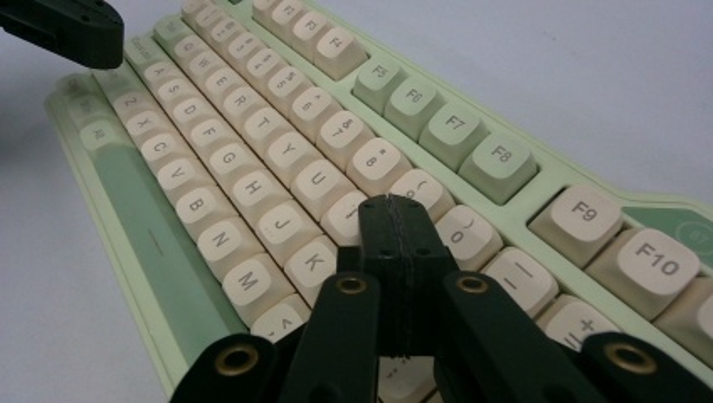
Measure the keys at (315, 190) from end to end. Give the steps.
True size ≈ 1.7 cm
Edge pixels: (301, 203), (338, 171)
Apparent size = √((338 - 301)² + (203 - 171)²) = 49 px
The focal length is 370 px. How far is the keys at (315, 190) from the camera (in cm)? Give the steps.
Distance from the camera = focal length · true size / apparent size = 370 · 1.7 / 49 = 12.8 cm
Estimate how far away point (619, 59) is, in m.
0.177
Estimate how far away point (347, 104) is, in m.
0.146
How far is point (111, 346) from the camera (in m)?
0.137
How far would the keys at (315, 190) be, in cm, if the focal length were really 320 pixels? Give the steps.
Distance from the camera = focal length · true size / apparent size = 320 · 1.7 / 49 = 11.1 cm
